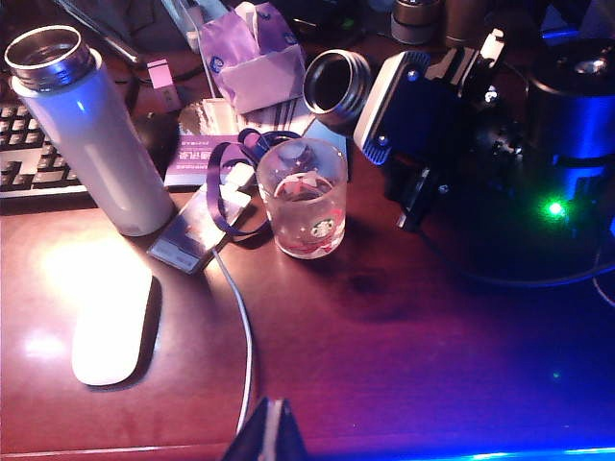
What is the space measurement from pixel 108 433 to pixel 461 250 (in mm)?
345

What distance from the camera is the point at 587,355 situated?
36.0cm

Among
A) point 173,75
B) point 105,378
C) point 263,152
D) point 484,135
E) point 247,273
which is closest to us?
point 484,135

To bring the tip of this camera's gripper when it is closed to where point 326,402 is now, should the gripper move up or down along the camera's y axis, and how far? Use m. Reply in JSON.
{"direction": "down", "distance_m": 0.099}

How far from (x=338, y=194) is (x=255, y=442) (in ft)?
0.98

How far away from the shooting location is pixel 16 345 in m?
0.39

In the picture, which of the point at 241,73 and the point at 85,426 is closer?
the point at 85,426

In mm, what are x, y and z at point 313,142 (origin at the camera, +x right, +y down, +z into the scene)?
(-2, -80, 392)

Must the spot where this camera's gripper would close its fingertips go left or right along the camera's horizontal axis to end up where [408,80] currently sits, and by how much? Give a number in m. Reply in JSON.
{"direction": "right", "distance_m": 0.071}

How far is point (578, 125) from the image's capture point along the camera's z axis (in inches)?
10.11

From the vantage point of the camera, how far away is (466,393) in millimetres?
348

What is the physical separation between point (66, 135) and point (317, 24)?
0.40 meters

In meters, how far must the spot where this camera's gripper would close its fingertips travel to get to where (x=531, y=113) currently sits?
0.26

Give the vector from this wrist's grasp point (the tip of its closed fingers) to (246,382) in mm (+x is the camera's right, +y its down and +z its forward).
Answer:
(-47, 85, 260)

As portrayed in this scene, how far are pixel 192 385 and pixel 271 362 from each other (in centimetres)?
6.7

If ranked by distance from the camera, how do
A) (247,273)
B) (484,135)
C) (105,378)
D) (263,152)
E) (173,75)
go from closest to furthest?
1. (484,135)
2. (105,378)
3. (247,273)
4. (263,152)
5. (173,75)

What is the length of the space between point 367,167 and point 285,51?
161 millimetres

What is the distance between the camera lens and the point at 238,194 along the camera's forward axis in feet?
1.54

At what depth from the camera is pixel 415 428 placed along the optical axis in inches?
13.18

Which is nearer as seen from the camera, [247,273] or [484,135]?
[484,135]

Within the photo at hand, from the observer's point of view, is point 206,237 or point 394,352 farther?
point 206,237

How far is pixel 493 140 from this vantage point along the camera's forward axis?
0.32 m

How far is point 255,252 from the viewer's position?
1.431ft

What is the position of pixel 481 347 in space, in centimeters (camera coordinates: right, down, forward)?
(14.0, 9.7, 36.8)

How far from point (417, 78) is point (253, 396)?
27.1 cm

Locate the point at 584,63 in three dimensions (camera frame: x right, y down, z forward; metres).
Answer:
(0.158, -0.099, 0.256)

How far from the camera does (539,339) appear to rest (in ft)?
1.21
